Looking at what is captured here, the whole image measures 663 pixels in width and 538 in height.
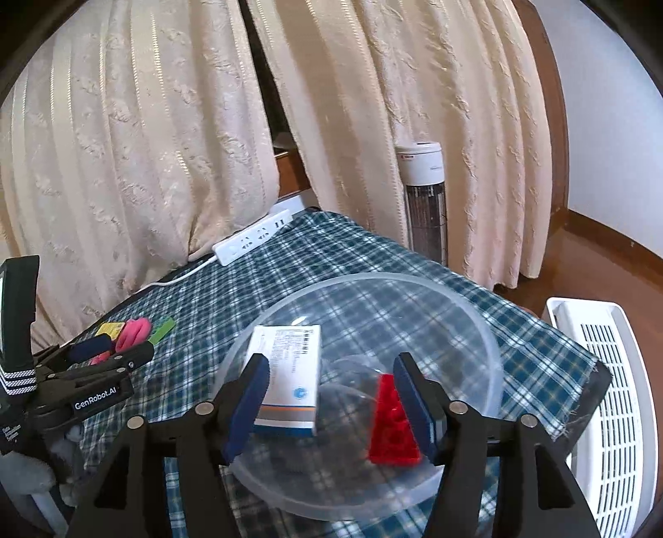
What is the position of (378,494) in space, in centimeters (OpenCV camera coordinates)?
(2.8, 12.9, 12.3)

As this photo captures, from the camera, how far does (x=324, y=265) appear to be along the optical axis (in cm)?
36.6

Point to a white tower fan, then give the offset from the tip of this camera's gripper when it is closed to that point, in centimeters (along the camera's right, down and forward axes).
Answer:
[425,199], offset (22.8, -26.7, 45.0)

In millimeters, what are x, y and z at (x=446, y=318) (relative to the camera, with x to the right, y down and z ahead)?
(107, 25, 223)

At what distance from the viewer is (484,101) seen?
0.59 meters

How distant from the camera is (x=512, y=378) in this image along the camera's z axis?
154mm

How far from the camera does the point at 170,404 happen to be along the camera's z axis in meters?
0.22

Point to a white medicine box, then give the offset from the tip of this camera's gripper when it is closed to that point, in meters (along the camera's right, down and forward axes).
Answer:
(290, 373), offset (-0.035, 0.028, 0.064)

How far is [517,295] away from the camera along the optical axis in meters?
1.12

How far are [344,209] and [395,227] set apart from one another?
145 mm

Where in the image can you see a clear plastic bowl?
(477, 331)

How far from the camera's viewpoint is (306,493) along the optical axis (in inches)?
5.19

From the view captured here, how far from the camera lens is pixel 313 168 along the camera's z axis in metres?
0.55

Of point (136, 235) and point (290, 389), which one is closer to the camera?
point (290, 389)

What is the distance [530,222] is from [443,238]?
73.5 centimetres

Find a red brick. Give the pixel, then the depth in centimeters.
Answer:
(392, 431), 13.9 centimeters

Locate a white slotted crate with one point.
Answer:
[609,397]

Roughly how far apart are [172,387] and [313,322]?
0.617ft

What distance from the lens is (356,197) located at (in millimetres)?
591

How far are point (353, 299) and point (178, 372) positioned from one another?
23.2cm

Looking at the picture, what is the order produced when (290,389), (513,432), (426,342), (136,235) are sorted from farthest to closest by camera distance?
(136,235), (426,342), (290,389), (513,432)

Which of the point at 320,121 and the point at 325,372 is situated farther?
the point at 320,121
